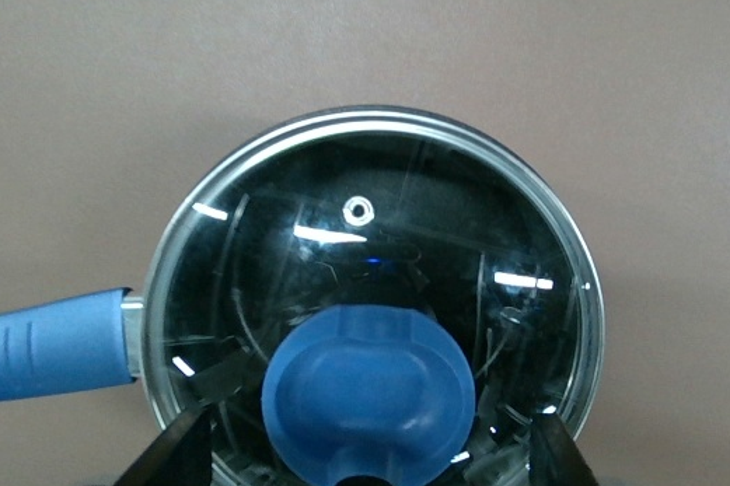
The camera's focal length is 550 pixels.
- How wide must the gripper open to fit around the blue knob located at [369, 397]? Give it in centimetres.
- 6.1cm
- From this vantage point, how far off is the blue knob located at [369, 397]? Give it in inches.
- 5.8in
